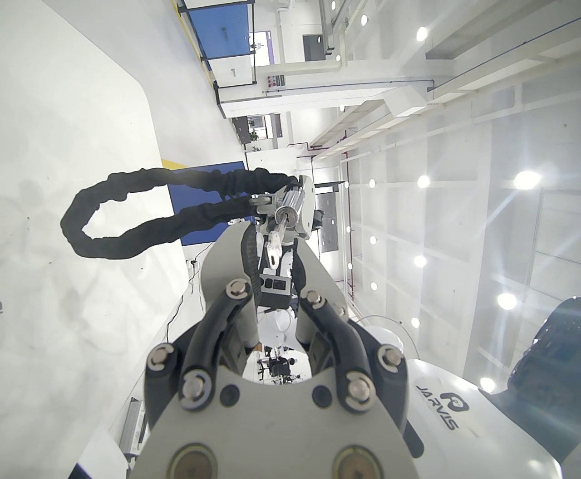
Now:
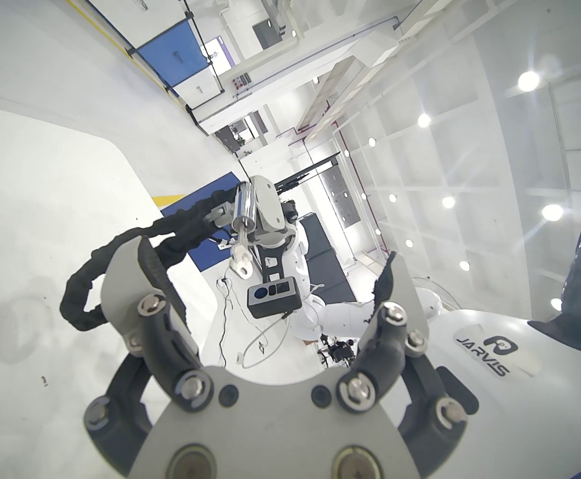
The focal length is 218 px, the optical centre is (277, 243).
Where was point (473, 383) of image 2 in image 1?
[423, 429]
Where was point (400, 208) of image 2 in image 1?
[376, 251]
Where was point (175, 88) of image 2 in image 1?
[210, 61]
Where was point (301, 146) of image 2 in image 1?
[308, 162]
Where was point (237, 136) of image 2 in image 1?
[251, 129]
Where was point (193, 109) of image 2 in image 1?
[220, 87]
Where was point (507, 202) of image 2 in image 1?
[470, 278]
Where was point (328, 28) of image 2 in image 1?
[371, 66]
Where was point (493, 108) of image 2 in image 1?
[486, 192]
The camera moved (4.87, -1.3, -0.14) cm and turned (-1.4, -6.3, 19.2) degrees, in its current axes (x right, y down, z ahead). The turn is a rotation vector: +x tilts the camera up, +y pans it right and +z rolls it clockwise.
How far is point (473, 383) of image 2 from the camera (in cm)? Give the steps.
In image 1: (423, 429)
Lens distortion: too large to triangulate
Depth ≈ 23.8 cm
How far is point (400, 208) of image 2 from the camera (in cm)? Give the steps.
In image 1: (376, 251)
Lens distortion: small
With the camera's turn undone = (376, 251) rotated by (1.4, 6.3, -19.2) degrees = (402, 207)
Disparity in x = 402 - 400 = 2 px, too small to triangulate
Depth ≈ 545.5 cm
